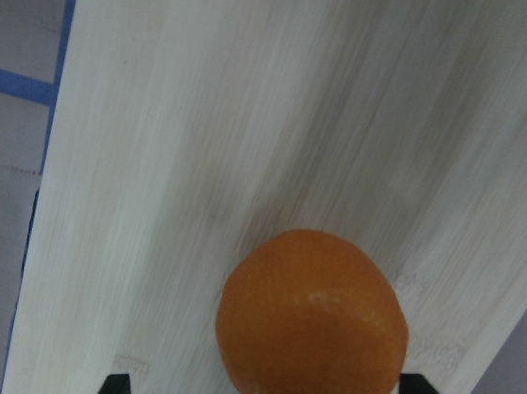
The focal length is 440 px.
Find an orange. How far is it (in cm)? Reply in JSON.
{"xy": [308, 330], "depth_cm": 14.3}
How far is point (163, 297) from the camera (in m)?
0.214
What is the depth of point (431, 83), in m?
0.179
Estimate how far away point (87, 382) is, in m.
0.233
